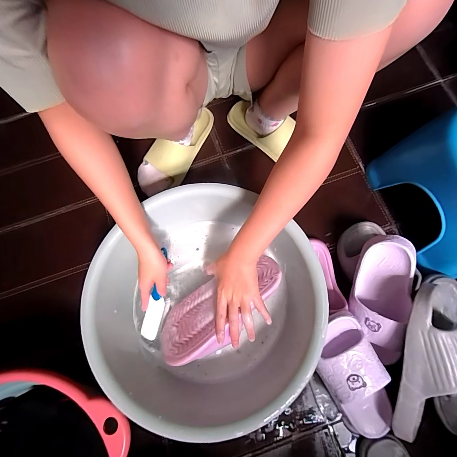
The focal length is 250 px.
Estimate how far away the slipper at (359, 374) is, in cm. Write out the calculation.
Opposite edges: (329, 316), (390, 427)
Physical span across the view ≈ 21.7 cm
Apparent span = √((390 - 329)² + (427 - 316)²) = 127 px
Distance from the camera = focal length × physical span / apparent span = 250 × 21.7 / 127 = 42.7 cm
